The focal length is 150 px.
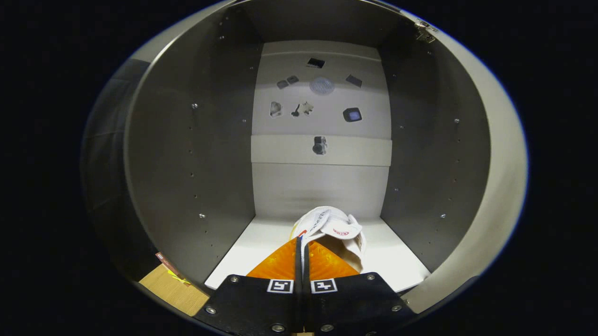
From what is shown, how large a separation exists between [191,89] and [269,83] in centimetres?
25.1

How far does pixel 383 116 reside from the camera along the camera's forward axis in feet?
1.045

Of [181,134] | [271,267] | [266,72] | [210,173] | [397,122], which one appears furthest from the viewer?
[266,72]

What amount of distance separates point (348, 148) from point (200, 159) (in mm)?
292

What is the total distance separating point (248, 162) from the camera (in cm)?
33.9

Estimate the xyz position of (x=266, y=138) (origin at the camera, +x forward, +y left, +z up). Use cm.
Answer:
(34.4, 7.5, 7.9)

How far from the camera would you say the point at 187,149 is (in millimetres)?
145

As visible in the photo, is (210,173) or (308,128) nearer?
(210,173)

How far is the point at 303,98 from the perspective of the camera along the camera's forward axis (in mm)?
332

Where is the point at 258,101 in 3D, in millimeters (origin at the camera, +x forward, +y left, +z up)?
(337, 100, 188)

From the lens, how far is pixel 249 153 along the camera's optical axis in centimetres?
33.9

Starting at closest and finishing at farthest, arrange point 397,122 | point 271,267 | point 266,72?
point 271,267, point 397,122, point 266,72

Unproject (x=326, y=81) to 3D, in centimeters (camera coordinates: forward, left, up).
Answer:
(32.3, -6.6, 24.8)

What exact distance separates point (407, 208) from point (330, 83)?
367 millimetres

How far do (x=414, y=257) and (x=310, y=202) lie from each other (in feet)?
0.901

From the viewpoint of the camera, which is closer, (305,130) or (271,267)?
(271,267)

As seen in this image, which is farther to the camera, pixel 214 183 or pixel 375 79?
pixel 375 79

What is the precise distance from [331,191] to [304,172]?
83 millimetres

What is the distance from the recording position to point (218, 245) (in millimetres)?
195

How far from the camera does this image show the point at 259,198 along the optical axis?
36.8cm

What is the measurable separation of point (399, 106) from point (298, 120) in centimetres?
23.9

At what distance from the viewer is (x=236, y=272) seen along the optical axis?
168 millimetres

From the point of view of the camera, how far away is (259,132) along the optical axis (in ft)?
1.135
